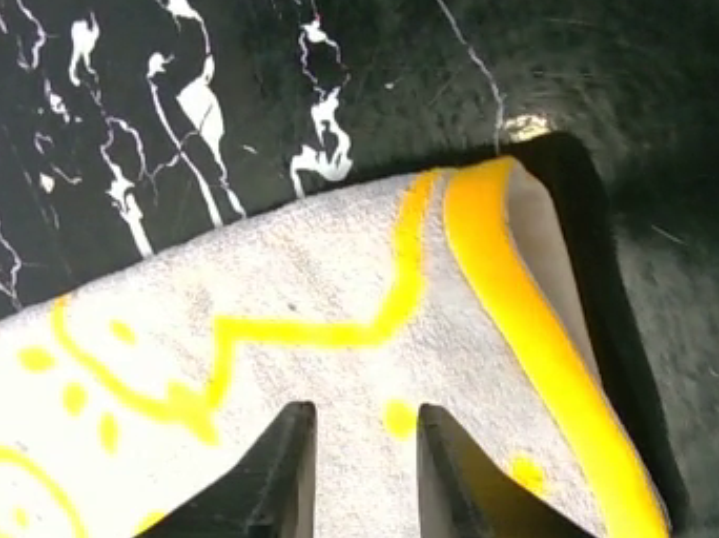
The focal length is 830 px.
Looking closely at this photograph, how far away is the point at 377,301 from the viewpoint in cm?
20.4

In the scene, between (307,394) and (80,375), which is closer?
(307,394)

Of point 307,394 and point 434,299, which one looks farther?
point 307,394

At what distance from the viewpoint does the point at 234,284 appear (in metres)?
0.23

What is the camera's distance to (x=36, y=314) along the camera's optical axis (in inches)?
11.50

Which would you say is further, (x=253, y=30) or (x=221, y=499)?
(x=253, y=30)

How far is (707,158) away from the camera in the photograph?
6.56 inches

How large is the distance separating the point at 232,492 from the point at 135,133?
0.17 meters

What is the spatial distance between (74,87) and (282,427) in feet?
0.56

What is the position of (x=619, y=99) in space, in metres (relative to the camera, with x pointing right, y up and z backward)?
(0.054, 0.035, -0.173)

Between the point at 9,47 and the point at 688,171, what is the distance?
21.3 cm

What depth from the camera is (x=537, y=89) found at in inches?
7.13

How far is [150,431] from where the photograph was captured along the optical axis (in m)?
0.28

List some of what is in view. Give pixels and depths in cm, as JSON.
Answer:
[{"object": "towel", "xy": [221, 373], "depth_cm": 25.2}]

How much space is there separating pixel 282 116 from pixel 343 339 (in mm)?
61

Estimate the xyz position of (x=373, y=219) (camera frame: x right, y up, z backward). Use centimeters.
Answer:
(0.3, 1.1, -19.3)

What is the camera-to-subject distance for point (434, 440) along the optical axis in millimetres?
122

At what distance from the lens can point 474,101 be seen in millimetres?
190
